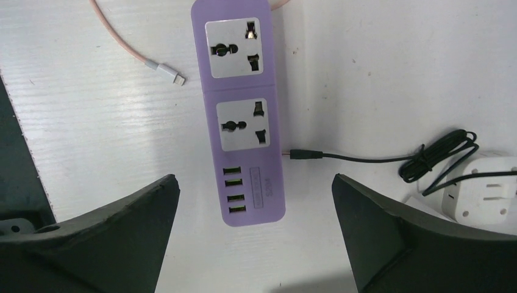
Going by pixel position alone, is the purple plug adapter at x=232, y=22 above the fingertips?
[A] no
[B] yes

B

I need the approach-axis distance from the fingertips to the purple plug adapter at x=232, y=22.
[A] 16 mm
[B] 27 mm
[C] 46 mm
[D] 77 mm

D

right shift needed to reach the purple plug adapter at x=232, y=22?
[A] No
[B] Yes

A

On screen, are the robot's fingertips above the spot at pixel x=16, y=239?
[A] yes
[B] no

A

